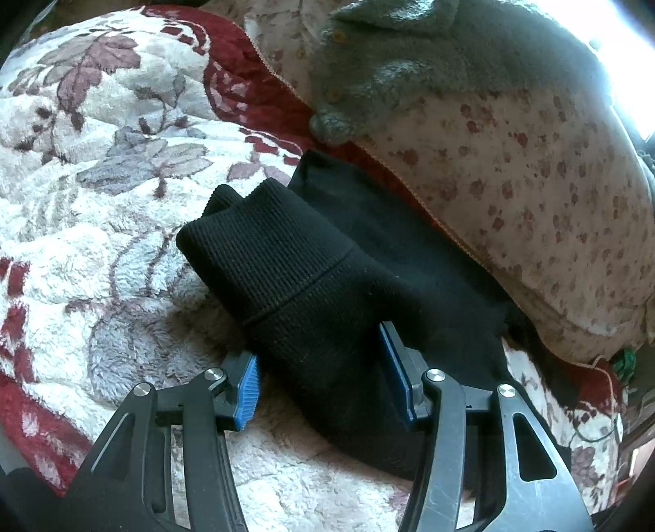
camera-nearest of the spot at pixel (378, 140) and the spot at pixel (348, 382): the spot at pixel (348, 382)
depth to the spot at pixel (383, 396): 4.5 inches
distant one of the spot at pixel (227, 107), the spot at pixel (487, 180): the spot at pixel (487, 180)
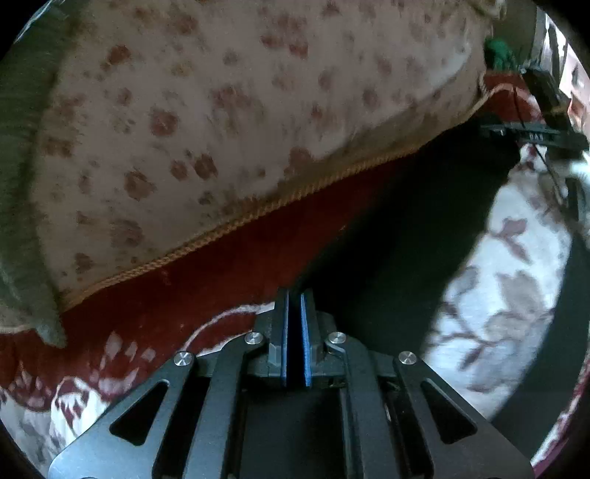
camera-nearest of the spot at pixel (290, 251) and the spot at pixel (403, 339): the spot at pixel (403, 339)
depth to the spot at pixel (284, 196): 9.4 inches
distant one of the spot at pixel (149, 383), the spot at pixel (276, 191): the spot at pixel (276, 191)
